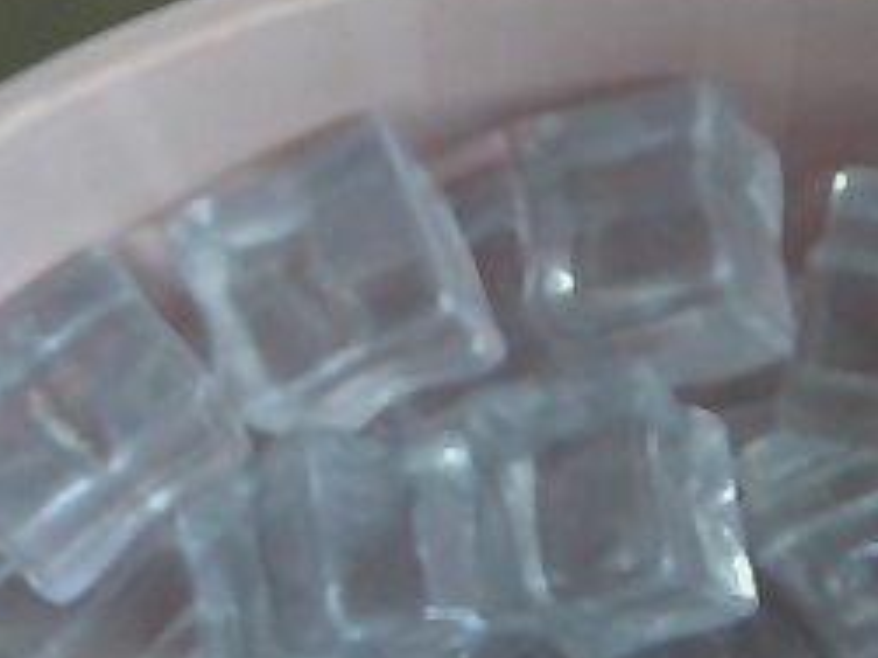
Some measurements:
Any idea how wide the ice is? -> Approx. 2.4 cm.
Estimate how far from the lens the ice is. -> Approx. 15.3 cm.
